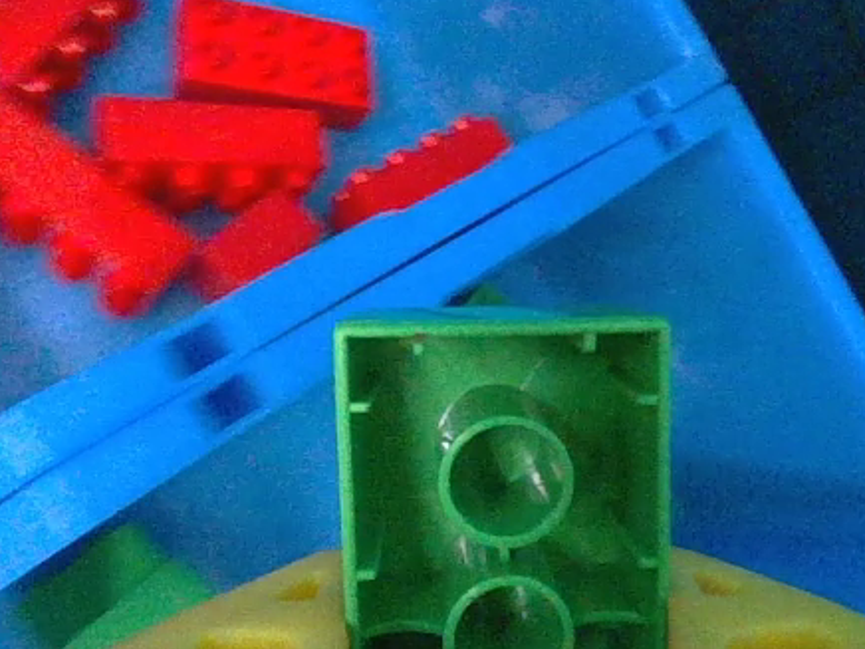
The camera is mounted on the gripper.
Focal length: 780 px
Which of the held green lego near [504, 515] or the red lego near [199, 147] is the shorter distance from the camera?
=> held green lego
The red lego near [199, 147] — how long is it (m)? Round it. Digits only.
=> 0.06
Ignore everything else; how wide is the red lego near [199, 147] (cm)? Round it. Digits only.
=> 3
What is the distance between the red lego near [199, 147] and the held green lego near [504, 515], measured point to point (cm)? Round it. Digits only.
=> 18
